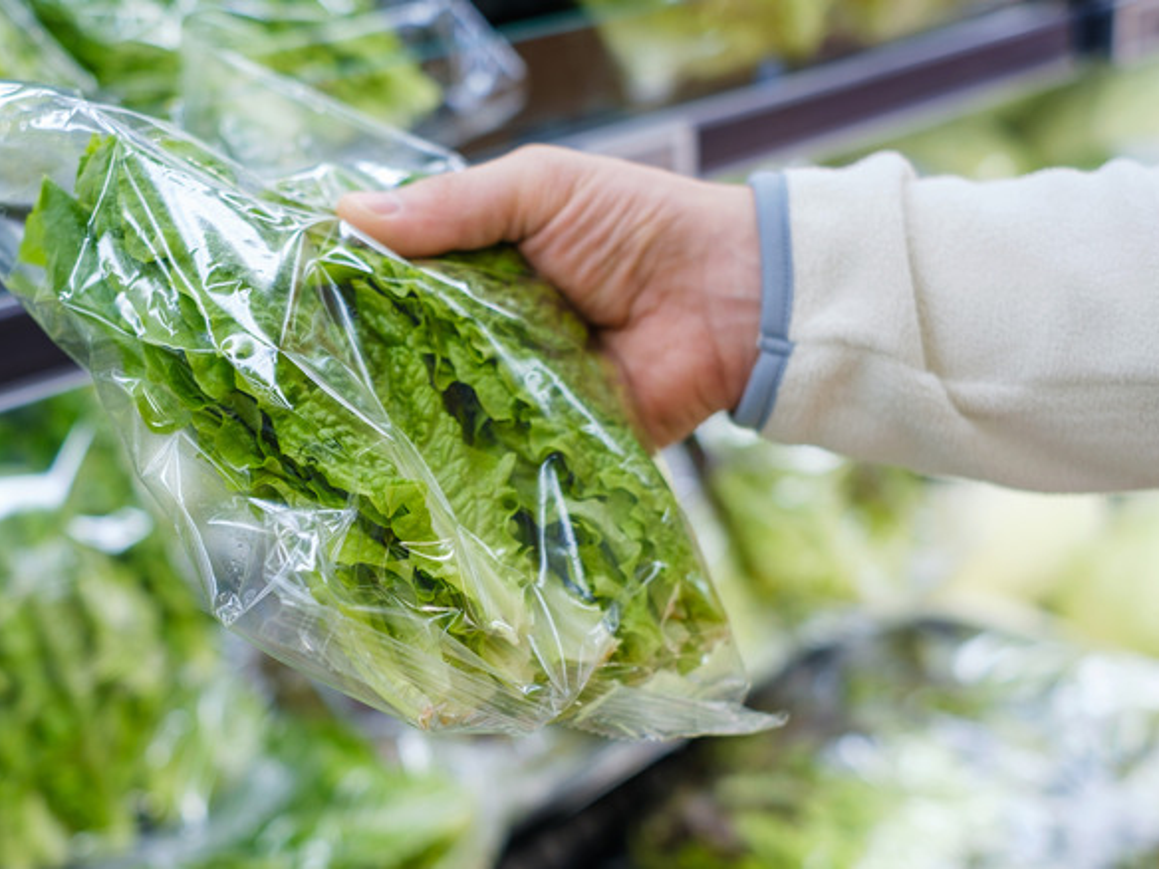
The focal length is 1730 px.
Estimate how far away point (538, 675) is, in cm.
43.1
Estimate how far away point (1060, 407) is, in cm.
50.8
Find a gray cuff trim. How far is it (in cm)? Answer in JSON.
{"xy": [771, 300], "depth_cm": 51.5}
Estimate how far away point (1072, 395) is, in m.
0.505
